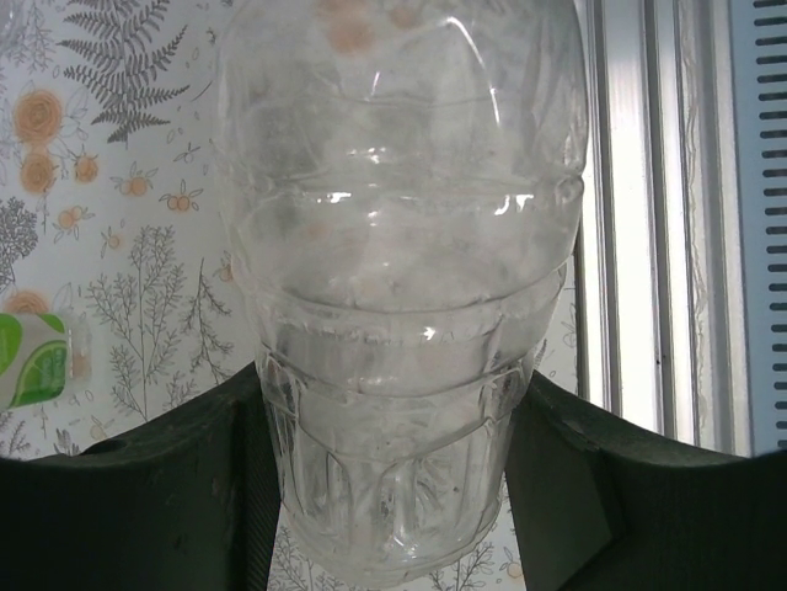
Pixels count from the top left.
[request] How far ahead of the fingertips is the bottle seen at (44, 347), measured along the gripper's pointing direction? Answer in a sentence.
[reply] I'd say 3.2 inches.
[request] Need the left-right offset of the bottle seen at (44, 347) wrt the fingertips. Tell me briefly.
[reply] 8.4 inches left or so.
